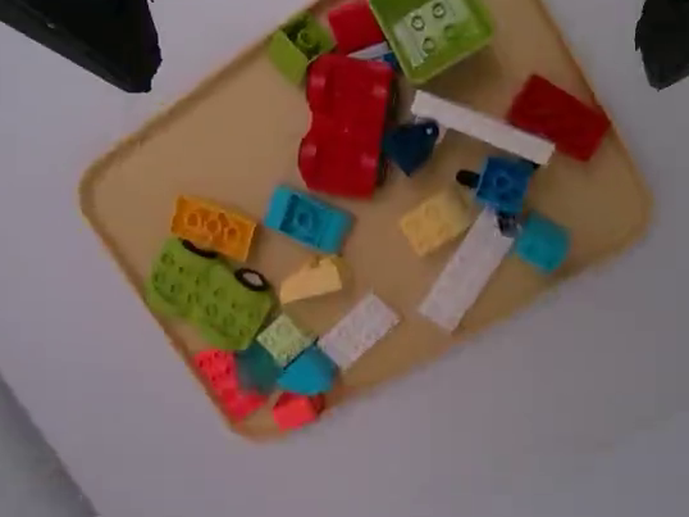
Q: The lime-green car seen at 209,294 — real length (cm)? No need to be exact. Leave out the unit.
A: 10
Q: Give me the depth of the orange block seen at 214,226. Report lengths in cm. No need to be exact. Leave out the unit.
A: 38
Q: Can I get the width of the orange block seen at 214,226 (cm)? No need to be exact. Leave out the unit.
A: 4
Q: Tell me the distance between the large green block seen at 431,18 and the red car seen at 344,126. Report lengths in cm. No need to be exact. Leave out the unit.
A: 9
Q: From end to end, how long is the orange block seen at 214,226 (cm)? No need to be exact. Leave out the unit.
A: 7
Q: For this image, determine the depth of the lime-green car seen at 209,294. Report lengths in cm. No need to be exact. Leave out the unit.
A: 39
